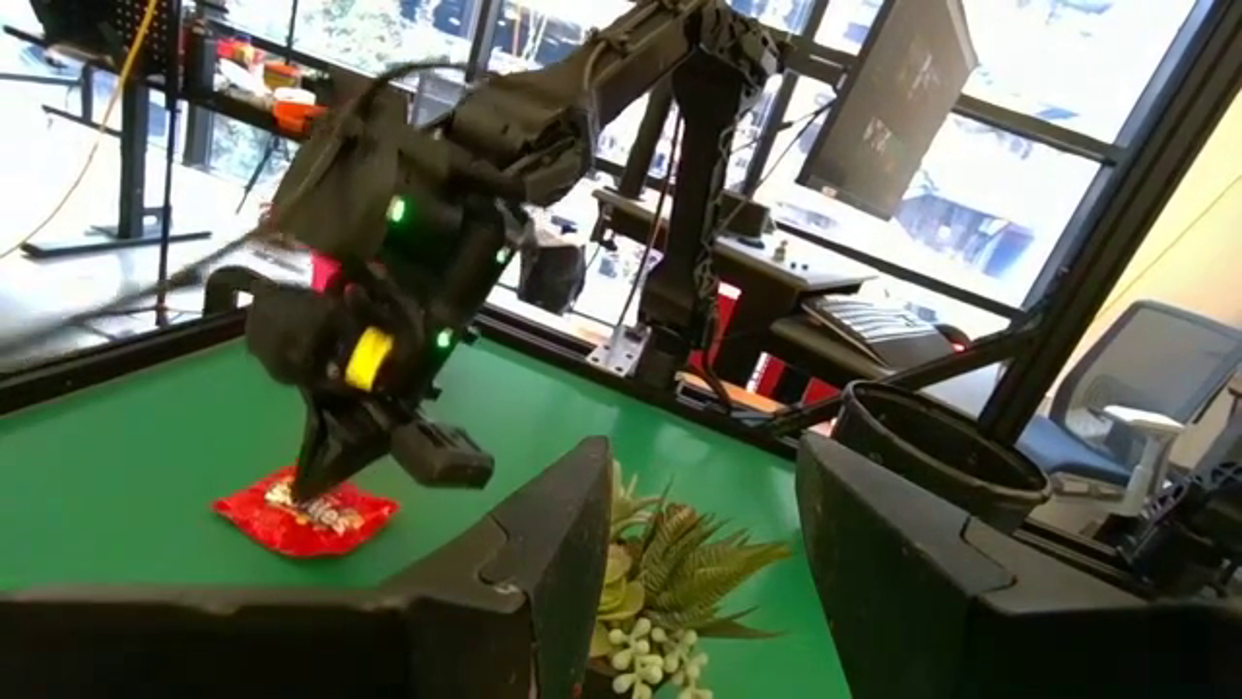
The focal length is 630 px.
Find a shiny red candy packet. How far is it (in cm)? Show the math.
Location: (325, 527)
Opposite edges: (233, 494), (371, 535)
Size in pixels = sqrt((371 - 233)^2 + (535 - 494)^2) = 144 px
True size ≈ 8.7 cm
Distance = focal length * true size / size in pixels = 630 * 8.7 / 144 = 38.1 cm
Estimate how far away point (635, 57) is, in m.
0.404
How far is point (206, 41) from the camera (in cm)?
194.1
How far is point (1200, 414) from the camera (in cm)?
224.7
